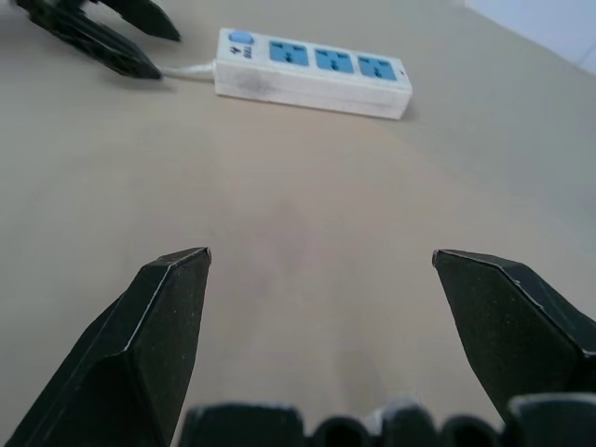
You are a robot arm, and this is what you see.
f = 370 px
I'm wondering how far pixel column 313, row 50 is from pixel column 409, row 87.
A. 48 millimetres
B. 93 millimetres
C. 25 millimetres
B

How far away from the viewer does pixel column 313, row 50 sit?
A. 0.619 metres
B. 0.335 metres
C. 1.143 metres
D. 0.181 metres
B

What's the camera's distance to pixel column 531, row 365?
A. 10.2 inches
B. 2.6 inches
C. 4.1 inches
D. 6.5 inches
B

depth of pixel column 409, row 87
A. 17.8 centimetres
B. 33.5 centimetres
B

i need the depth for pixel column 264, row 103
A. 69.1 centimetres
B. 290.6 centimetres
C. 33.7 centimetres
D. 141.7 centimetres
C

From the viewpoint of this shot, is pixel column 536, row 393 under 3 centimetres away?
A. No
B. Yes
A

